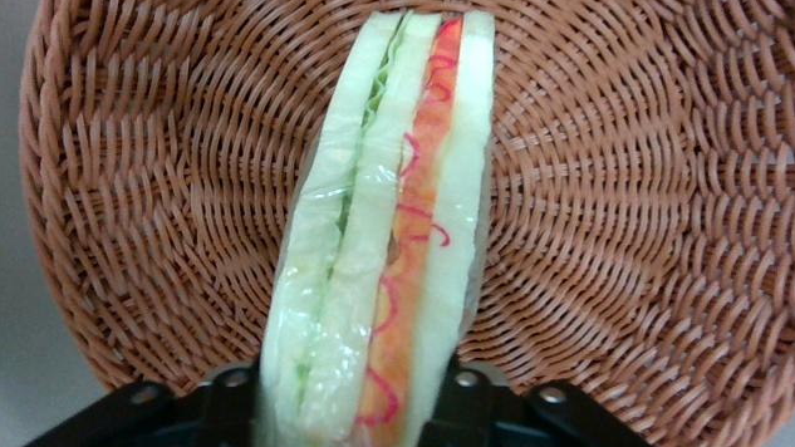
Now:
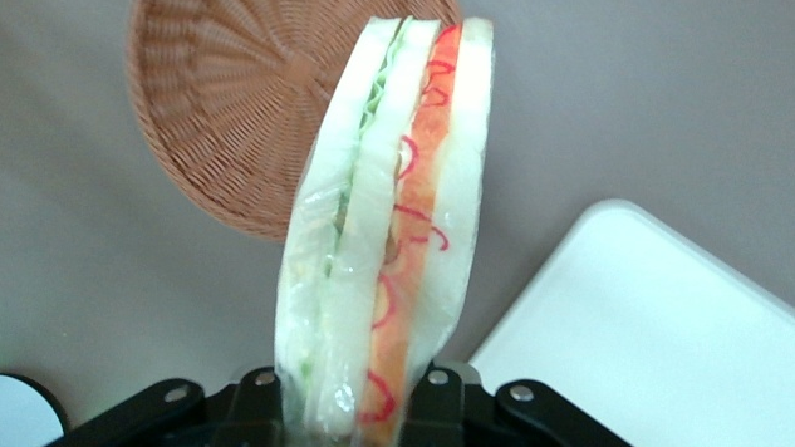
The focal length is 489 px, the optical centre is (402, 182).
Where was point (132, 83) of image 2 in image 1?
[33, 61]
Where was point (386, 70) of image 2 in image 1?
moved
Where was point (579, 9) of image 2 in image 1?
out of view
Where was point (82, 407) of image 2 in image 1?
out of view
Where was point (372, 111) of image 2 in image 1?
moved
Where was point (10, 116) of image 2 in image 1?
out of view
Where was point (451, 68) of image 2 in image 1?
moved
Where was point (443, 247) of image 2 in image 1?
moved
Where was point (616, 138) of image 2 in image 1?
out of view
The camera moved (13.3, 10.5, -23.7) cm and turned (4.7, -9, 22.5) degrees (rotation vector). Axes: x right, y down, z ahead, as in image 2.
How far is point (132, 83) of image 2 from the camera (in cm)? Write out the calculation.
Match in image 1: (33, 61)
Lens distortion: small
Corrected for the turn = (33, 61) rotated by (-4.7, 9, -22.5) degrees = (133, 232)
Parallax in y = 232 − 83 = 149 px
Pixels from centre = 232 − 182 = 50 px
Depth = (focal length × move down − pixels from centre × move ahead) / parallax = (489 × 10.5 − 50 × (-23.7)) / 149 = (5134.5 − (-1185)) / 149 = 6319.5 / 149 = 42.4 cm
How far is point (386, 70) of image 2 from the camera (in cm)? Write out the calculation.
Match in image 1: it moved, so can't triangulate
Depth ≈ 16.6 cm
